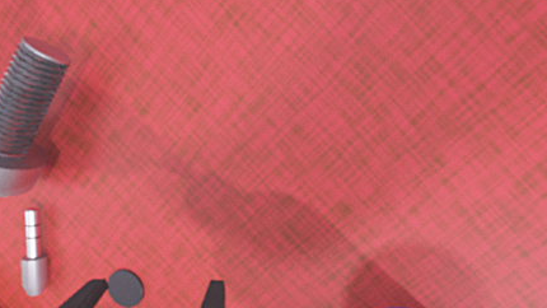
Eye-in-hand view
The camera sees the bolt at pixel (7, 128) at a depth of 167 mm.
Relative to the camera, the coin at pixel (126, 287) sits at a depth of 186 mm.
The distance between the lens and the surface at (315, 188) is 149 mm.
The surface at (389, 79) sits 136 mm from the camera.
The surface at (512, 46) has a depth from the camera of 120 mm.
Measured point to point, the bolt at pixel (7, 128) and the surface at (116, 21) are 74 mm apart.
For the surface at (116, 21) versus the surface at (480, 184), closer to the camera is the surface at (480, 184).
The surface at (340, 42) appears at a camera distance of 141 mm.
